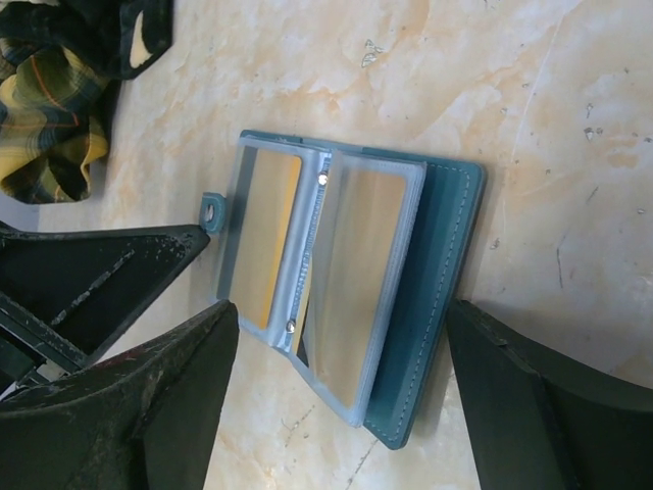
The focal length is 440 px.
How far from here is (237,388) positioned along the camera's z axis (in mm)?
253

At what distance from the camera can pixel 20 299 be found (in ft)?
0.647

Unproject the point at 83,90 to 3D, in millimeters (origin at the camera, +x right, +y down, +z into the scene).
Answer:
(-215, -137, 405)

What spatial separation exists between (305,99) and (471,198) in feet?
0.371

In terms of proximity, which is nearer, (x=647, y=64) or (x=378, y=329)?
(x=647, y=64)

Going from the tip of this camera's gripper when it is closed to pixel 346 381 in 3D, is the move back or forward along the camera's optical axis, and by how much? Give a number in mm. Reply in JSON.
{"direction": "forward", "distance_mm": 21}

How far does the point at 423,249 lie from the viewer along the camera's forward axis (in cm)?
15.3

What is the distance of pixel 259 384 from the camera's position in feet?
0.774

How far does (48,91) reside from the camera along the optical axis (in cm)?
39.7

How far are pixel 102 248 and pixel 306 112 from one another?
0.116 m

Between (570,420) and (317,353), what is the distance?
12.7 cm

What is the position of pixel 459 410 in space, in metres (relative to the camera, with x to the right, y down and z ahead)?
(0.046, 0.057, 0.148)

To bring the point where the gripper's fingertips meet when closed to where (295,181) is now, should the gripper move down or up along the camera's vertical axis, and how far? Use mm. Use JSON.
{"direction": "up", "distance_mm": 50}

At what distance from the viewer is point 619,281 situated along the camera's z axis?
114mm

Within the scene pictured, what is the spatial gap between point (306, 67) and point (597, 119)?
0.144m

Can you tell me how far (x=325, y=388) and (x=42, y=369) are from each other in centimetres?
12.4

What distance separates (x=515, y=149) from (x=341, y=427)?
0.437 ft

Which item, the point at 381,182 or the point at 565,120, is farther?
the point at 381,182

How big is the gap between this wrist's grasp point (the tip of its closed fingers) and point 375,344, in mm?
21

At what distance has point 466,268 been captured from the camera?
14.9cm

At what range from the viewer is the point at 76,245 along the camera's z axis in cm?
20.8

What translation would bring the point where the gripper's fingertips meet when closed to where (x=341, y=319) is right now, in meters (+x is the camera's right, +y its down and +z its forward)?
(-0.001, 0.008, 0.025)

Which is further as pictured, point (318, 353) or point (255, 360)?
point (255, 360)

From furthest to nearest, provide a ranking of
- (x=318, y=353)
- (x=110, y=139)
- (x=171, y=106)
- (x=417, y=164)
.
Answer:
(x=110, y=139) > (x=171, y=106) > (x=318, y=353) > (x=417, y=164)

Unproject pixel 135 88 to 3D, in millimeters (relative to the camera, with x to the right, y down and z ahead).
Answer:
(-170, -139, 404)

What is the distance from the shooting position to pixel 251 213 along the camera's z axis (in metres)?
0.231

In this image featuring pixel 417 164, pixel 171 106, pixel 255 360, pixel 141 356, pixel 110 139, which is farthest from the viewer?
pixel 110 139
